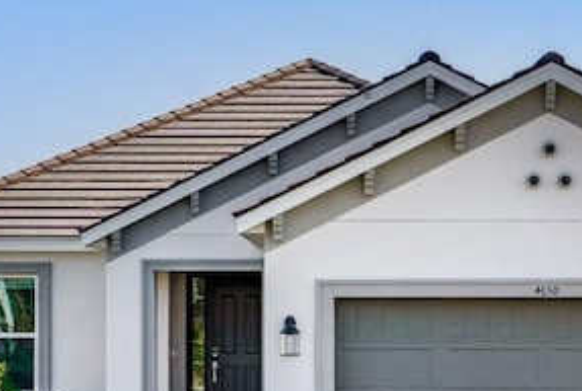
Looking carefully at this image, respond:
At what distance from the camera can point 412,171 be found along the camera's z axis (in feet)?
43.7

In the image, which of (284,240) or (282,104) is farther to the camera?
(282,104)

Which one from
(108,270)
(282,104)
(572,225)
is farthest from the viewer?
(282,104)

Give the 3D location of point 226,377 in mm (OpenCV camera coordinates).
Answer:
(-939, 2651, 17407)

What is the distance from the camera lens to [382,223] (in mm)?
13307

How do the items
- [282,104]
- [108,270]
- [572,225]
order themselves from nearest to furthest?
[572,225] < [108,270] < [282,104]

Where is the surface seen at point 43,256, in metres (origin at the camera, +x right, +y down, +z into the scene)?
(-3.43, 0.86, 17.02)

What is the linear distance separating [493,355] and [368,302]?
154cm

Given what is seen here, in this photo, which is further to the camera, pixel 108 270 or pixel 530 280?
pixel 108 270

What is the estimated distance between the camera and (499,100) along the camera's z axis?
12884 millimetres

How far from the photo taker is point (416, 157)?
13319 mm

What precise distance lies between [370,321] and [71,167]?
6769 millimetres

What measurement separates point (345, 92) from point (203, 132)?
2.36 meters

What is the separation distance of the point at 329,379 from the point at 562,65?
4298 millimetres

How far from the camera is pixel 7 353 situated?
55.8 ft

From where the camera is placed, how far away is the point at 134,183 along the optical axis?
59.3ft

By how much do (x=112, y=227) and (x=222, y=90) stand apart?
4.65 m

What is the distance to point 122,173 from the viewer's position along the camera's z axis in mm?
18306

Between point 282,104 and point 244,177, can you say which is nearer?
point 244,177

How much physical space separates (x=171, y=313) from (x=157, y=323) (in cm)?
54

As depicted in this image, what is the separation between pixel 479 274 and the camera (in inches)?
520

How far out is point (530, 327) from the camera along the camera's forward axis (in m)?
13.3

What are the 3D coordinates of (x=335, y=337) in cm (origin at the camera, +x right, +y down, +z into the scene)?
(50, 160, 1345)
